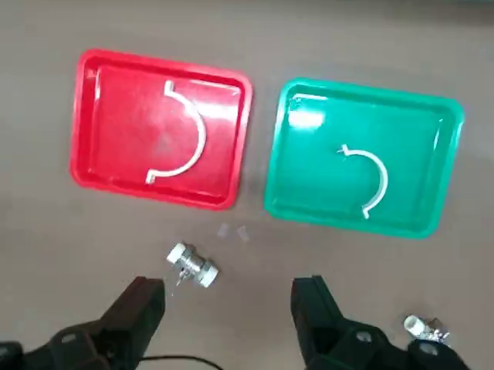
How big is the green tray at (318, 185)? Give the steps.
Actual span ≈ 32.9 cm
Edges: (273, 144), (451, 171)
Span in pixels = sqrt((451 - 273)^2 + (171 - 144)^2) = 180 px
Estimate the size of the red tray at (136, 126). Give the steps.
Actual span ≈ 33.2 cm
Edges: (73, 116), (244, 143)
Span in pixels = sqrt((244 - 73)^2 + (143 - 116)^2) = 173 px
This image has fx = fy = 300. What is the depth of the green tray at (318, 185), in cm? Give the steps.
Distance from the camera = focal length * actual span / span in pixels = 300 * 32.9 / 180 = 54.8 cm
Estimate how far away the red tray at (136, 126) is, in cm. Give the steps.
Distance from the camera = focal length * actual span / span in pixels = 300 * 33.2 / 173 = 57.6 cm
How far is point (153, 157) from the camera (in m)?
0.595
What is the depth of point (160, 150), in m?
0.593
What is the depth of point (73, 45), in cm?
57.1
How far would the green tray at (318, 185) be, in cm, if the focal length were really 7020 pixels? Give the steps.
Distance from the camera = focal length * actual span / span in pixels = 7020 * 32.9 / 180 = 1283.1 cm
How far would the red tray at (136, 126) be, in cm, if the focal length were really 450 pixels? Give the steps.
Distance from the camera = focal length * actual span / span in pixels = 450 * 33.2 / 173 = 86.4 cm
